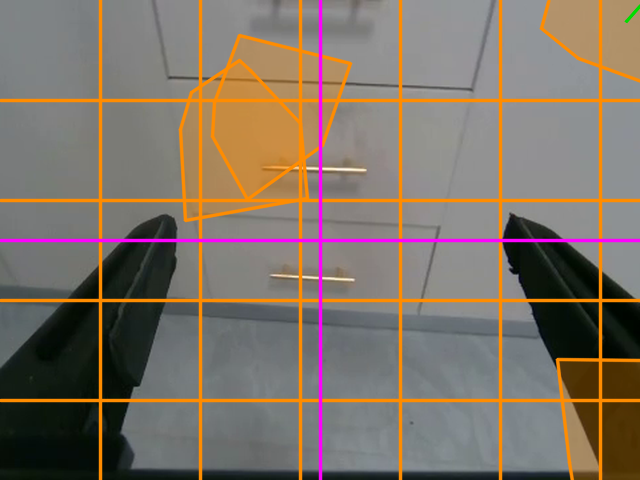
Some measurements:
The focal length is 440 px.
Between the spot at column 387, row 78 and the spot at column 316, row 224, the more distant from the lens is the spot at column 316, row 224.
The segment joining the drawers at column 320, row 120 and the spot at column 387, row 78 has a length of 0.10 m.
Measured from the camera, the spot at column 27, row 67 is 0.57 m away.
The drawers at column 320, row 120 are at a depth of 0.58 m.
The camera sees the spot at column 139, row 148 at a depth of 0.64 m.
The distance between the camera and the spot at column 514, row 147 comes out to 0.58 m.
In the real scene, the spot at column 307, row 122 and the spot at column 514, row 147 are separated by 0.28 m, point to point.
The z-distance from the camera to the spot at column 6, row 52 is 0.56 m.
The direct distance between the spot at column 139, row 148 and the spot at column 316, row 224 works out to 0.29 m.
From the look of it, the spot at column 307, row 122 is 0.58 m from the camera.
